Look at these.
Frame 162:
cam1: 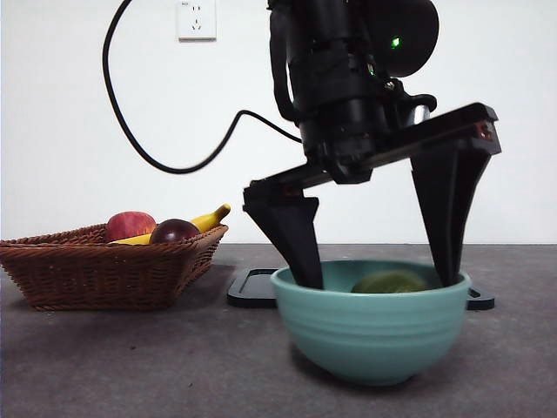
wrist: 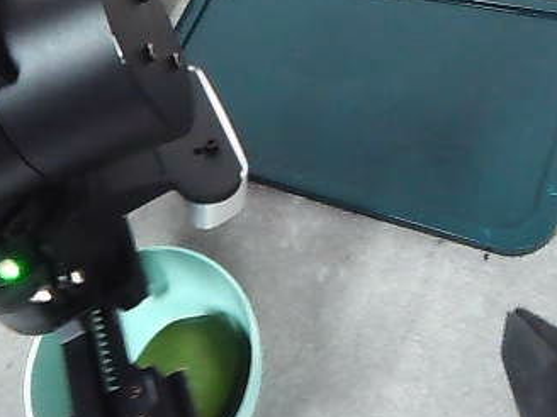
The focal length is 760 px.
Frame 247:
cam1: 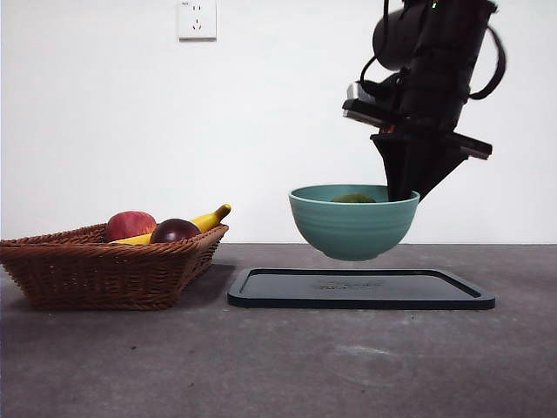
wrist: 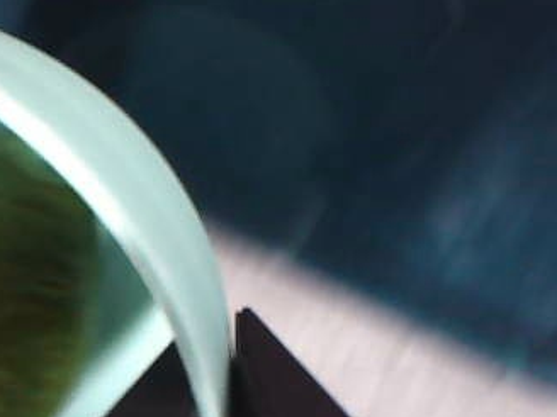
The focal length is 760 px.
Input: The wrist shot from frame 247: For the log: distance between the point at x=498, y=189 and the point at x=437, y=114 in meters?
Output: 0.024 meters
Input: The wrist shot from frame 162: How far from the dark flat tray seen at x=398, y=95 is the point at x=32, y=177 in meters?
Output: 0.281 meters
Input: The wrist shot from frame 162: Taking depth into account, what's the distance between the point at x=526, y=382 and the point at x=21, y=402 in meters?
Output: 0.376 meters
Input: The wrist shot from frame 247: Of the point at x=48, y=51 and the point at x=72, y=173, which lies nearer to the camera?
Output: the point at x=72, y=173
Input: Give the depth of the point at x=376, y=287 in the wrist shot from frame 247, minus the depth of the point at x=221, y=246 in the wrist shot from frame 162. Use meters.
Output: -0.245 meters
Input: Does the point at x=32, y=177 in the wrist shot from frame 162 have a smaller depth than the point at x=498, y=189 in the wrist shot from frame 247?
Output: no
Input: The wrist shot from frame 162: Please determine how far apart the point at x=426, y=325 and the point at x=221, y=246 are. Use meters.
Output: 0.124 meters
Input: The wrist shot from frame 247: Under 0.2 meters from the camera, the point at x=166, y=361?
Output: yes
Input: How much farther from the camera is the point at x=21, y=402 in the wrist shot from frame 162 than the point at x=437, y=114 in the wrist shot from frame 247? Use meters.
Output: 0.244 meters
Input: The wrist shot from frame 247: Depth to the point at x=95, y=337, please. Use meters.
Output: 0.152 meters
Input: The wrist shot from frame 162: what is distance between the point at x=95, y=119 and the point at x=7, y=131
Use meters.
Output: 0.026 meters
